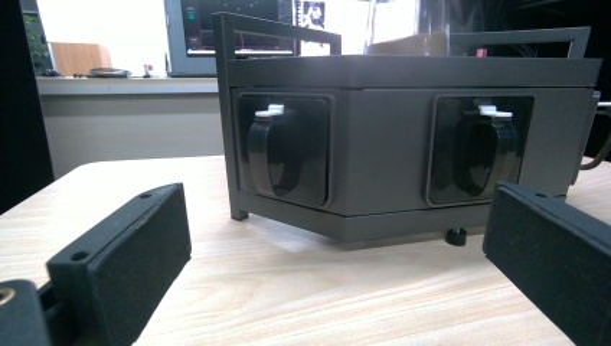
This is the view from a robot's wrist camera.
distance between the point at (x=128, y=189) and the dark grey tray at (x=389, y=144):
36.3 cm
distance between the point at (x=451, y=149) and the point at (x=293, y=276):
16.4 cm
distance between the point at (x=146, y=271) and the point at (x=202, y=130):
156.5 cm
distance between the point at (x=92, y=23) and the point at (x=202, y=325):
384.6 cm
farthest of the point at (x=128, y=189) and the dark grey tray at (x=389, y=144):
the point at (x=128, y=189)
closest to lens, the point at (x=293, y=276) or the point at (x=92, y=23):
the point at (x=293, y=276)
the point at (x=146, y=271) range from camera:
7.4 cm
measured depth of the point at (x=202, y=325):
18.7 cm
